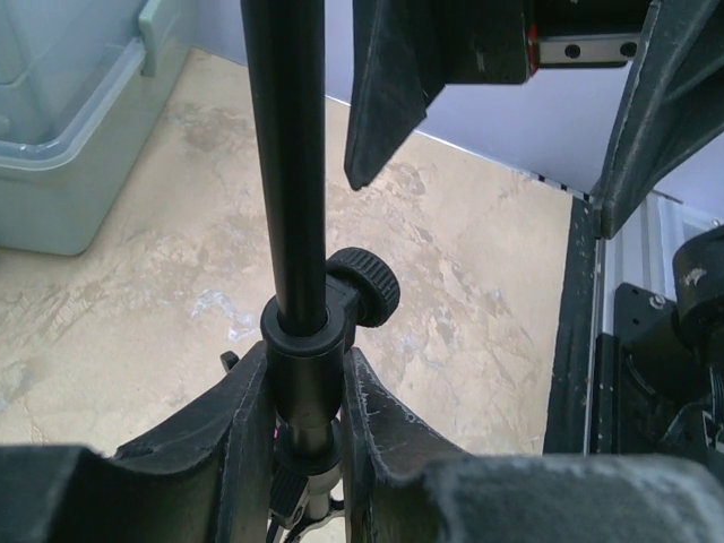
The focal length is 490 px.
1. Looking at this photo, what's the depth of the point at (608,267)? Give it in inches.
Approximately 20.5 inches.
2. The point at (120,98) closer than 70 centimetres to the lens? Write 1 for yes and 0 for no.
1
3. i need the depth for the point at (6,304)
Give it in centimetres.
About 34.6 centimetres.
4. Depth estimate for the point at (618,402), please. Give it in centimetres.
Around 40.5 centimetres.
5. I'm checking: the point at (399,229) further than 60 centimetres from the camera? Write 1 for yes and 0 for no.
0
